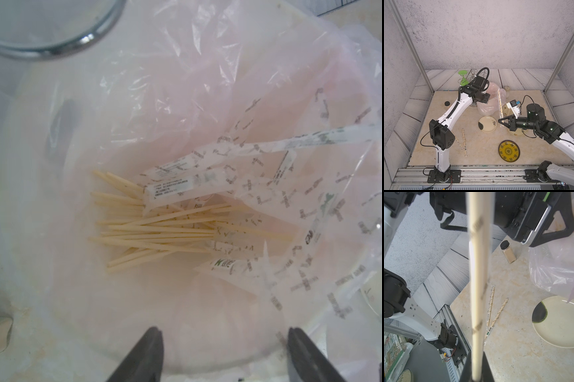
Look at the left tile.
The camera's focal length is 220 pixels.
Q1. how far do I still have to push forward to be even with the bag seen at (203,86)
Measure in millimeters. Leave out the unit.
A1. 133

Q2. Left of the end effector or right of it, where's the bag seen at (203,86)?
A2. left

